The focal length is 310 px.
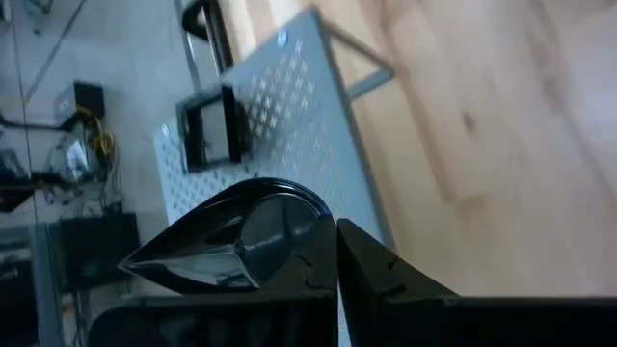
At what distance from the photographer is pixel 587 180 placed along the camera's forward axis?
0.809 ft

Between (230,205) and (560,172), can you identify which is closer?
(230,205)

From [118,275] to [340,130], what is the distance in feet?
8.334

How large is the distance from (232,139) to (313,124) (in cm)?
6.7

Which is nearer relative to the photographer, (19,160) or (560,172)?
(560,172)

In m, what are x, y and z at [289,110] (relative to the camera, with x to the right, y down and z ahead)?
(-0.016, -0.049, 0.229)

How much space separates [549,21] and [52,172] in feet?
13.820

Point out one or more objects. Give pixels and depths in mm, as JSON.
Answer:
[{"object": "glossy black teardrop-shaped mini plate", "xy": [232, 236], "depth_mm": 124}]

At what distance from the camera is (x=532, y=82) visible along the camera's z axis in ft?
0.876

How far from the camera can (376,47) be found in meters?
0.351

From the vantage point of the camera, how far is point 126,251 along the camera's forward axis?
230.7 centimetres

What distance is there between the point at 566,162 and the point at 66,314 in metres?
3.062

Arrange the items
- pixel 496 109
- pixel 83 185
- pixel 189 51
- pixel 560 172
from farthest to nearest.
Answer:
pixel 83 185, pixel 189 51, pixel 496 109, pixel 560 172

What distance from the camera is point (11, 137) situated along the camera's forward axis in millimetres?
3485

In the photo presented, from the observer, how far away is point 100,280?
2.110 meters

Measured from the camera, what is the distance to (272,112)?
238 mm

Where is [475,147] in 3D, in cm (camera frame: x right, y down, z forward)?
(15.6, -2.7, 29.4)

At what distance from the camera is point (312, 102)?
21.6 cm
